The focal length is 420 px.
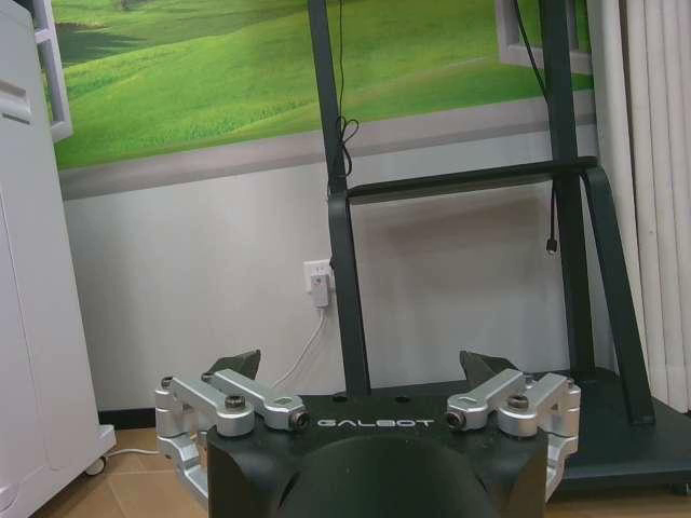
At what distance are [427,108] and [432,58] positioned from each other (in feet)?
0.402

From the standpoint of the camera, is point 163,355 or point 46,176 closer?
point 46,176

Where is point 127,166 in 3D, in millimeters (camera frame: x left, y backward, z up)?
(588, -1168, 265)

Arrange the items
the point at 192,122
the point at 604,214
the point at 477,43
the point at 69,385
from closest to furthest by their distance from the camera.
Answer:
the point at 604,214 → the point at 69,385 → the point at 477,43 → the point at 192,122

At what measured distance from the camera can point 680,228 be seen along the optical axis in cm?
89.0

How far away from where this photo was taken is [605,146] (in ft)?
3.119

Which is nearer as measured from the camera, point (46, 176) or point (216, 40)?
point (46, 176)

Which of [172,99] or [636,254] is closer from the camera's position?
[636,254]

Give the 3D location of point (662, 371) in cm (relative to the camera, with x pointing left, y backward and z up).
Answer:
(-70.7, -91.7, -24.1)

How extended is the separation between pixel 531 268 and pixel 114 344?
46.24 inches

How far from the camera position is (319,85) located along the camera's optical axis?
0.961 meters

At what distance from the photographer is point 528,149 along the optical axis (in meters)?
1.055

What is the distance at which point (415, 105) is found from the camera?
107.3 centimetres

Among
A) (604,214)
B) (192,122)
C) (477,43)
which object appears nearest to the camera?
(604,214)

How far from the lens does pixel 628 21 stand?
876 millimetres

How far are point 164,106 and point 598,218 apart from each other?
108.4 centimetres

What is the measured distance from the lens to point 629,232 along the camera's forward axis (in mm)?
915

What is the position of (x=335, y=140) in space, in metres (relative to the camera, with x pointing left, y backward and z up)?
(0.010, -0.965, 0.277)

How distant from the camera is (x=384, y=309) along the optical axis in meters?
1.128

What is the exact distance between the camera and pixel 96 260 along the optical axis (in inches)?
47.37

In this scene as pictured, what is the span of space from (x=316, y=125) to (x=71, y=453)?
939 mm

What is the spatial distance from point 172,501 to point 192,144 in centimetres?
86.2

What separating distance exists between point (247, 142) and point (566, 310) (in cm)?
90.5
